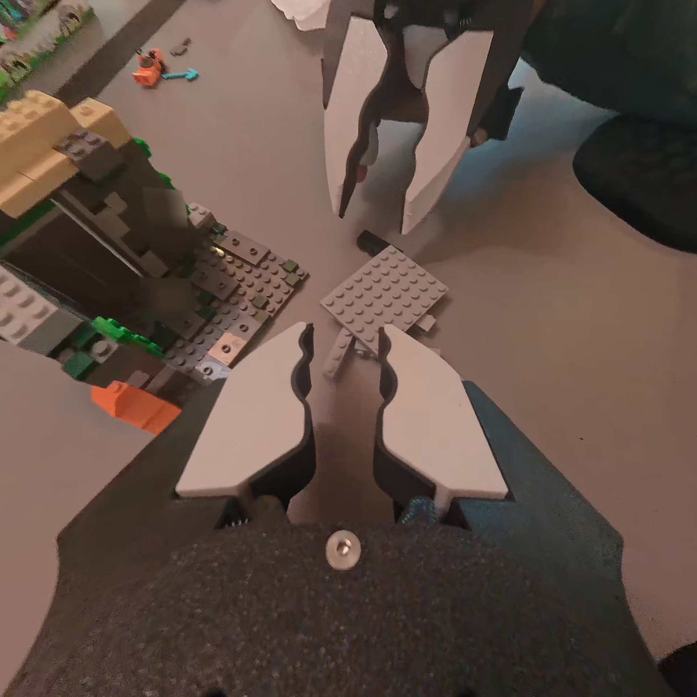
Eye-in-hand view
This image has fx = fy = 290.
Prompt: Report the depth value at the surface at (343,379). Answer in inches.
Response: 7

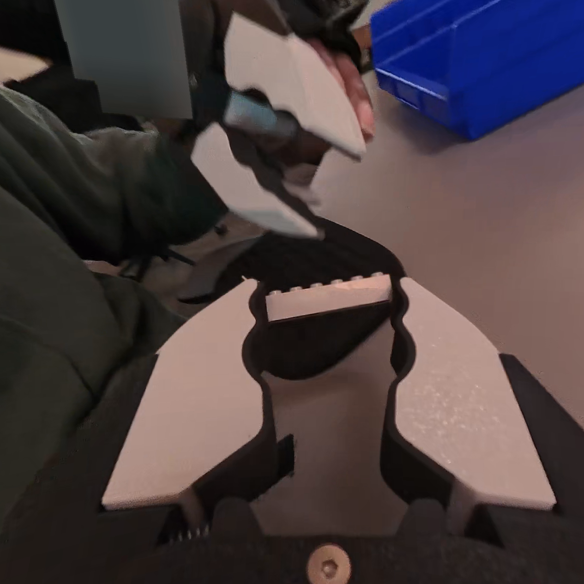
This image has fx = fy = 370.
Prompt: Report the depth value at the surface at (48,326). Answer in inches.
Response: 10

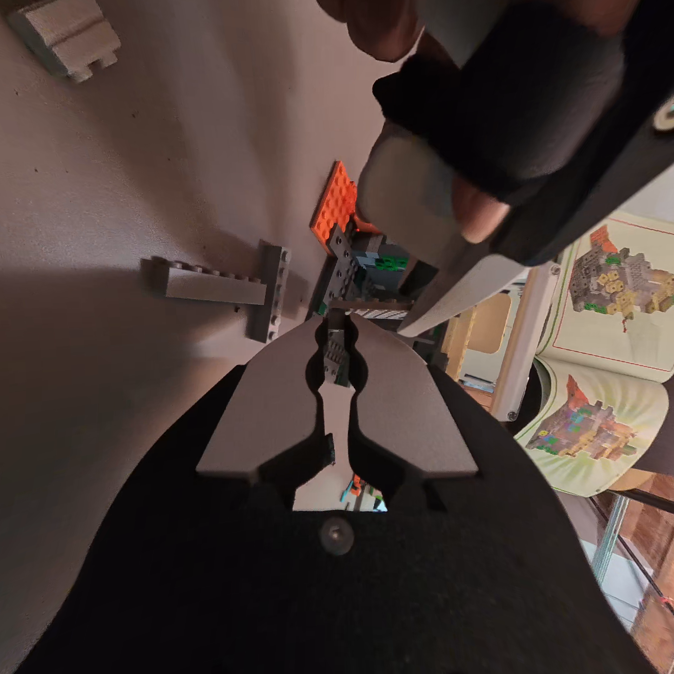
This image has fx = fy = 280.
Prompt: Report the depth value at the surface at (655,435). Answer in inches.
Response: 14

